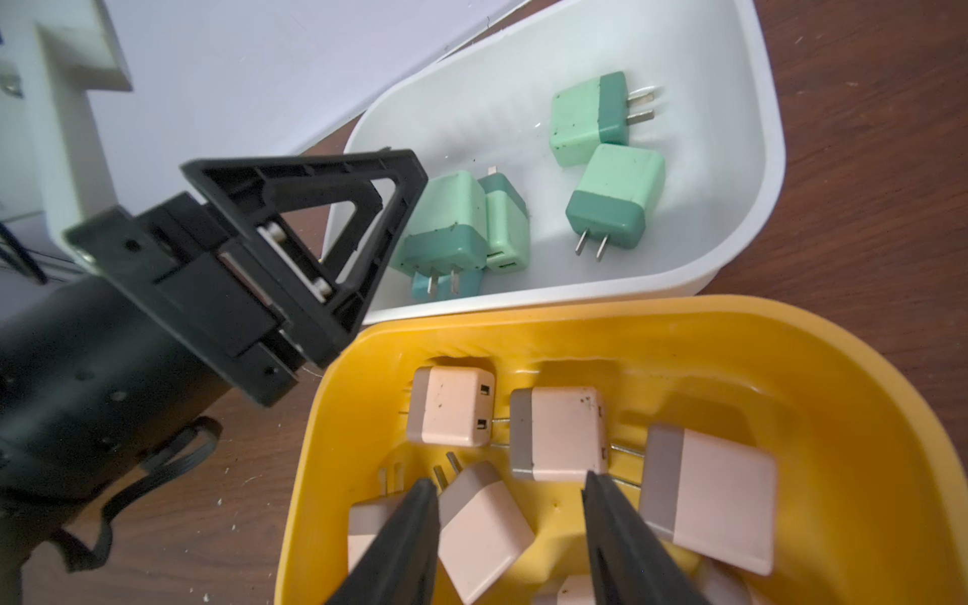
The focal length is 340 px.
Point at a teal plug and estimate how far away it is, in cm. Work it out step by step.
Location: (613, 200)
Endpoints: (578, 185), (649, 218)
Apparent size = sqrt((649 - 578)^2 + (218 - 185)^2) = 78 px
True size ≈ 4.2 cm
Depth = focal length * true size / apparent size = 340 * 4.2 / 78 = 18.3 cm
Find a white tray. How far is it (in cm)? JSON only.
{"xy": [469, 112], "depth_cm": 23.9}
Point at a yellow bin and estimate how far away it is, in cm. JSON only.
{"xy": [741, 368], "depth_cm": 14.8}
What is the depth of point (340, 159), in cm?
14.2
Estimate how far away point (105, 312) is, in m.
0.109
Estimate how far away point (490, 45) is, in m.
0.203
